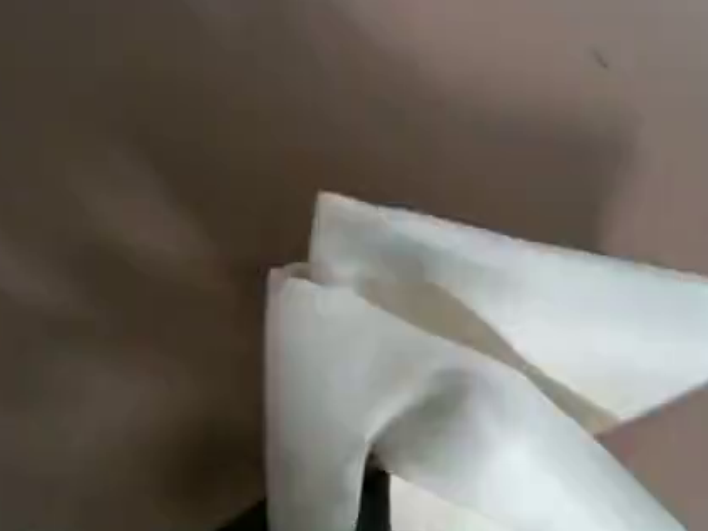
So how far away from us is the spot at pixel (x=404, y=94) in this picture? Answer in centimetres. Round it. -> The camera is 18 cm from the spot at pixel (x=404, y=94).
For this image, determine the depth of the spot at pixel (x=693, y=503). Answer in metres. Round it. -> Somewhere near 0.41 m.
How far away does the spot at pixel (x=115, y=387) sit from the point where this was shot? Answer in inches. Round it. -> I'd estimate 6 in.
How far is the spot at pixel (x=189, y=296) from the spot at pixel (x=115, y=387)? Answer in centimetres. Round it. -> It comes to 3 cm.
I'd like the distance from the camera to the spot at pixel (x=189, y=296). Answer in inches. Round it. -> The camera is 7 in from the spot at pixel (x=189, y=296).
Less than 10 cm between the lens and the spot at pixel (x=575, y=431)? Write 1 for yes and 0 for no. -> 0
